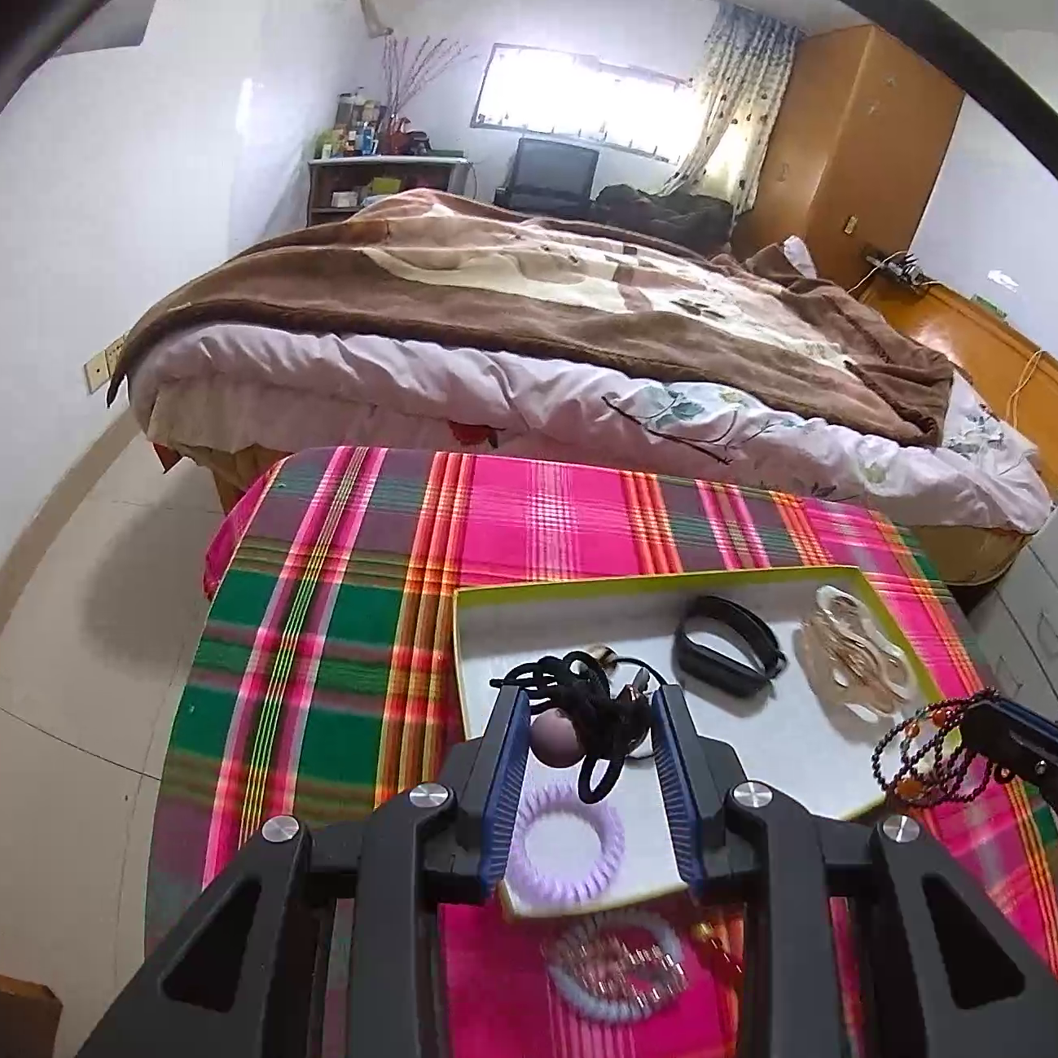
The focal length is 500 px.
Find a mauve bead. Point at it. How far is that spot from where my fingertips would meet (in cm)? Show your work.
Where the fingertips would meet: at (592, 699), depth: about 13.1 cm
Mauve bead: at (555, 747), depth: about 11.8 cm
Ahead = object depth - fingertip depth = 11.8 - 13.1 = -1.3 cm
Right of the fingertips: about -0.9 cm
Down from the fingertips: about 0.9 cm
Distance = sqrt(ahead^2 + right^2 + down^2) = sqrt((-1.3)^2 + (-0.9)^2 + 0.9^2) = 1.8 cm
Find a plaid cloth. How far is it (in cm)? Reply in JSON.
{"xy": [320, 699], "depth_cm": 20.8}
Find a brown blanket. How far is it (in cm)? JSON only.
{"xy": [428, 265], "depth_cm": 73.8}
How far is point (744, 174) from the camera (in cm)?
195.0
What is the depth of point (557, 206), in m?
2.046
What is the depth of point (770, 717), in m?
0.261
